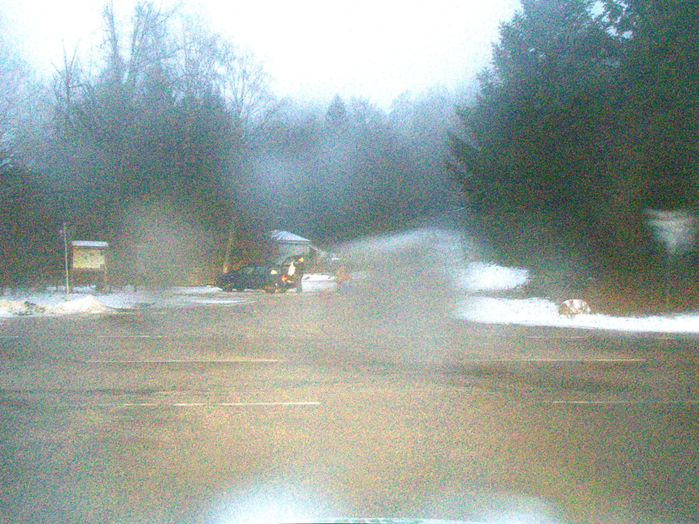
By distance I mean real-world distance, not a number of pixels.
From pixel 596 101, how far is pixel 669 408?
32.9 m

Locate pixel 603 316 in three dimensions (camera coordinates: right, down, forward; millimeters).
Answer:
(7820, 1605, 21888)

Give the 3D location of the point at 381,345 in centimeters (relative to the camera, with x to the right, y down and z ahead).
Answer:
(56, 142, 1259)

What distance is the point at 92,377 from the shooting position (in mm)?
9082

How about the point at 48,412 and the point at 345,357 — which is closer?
the point at 48,412

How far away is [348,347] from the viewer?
12.6m

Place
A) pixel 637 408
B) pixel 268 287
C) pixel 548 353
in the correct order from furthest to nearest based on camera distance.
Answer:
pixel 268 287, pixel 548 353, pixel 637 408

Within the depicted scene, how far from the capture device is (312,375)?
9.46 metres

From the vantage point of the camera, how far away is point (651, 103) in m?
31.5

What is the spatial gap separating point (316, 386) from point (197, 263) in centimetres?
3435

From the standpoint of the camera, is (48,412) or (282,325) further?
(282,325)

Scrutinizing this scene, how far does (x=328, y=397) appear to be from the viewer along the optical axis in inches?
321

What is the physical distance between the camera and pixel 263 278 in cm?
3660

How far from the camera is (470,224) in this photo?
38419 millimetres

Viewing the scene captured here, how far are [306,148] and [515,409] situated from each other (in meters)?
36.1

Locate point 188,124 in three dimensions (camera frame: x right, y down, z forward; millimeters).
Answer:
(-7752, -6317, 33680)

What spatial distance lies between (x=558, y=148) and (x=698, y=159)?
612 cm

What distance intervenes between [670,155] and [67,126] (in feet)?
91.9

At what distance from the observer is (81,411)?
23.6 ft

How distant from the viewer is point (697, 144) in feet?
113

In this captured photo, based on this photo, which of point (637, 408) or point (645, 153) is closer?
point (637, 408)

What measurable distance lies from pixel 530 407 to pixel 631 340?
304 inches

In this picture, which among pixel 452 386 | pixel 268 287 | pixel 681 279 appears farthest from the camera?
pixel 268 287
